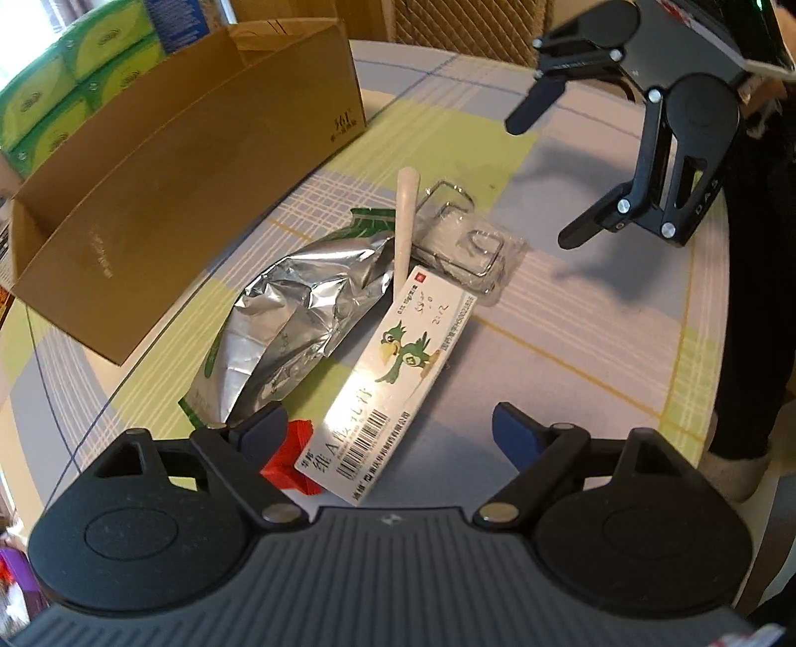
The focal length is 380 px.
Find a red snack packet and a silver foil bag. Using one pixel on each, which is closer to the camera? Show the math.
Red snack packet: at (280, 470), depth ≈ 17.9 cm
Silver foil bag: at (288, 320), depth ≈ 20.7 cm
Comparison: 17.9 < 20.7
Closer: red snack packet
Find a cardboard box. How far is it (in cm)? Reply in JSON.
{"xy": [167, 173], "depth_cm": 20.4}
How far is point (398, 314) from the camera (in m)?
0.189
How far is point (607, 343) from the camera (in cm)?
20.9
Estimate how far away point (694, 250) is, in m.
0.230
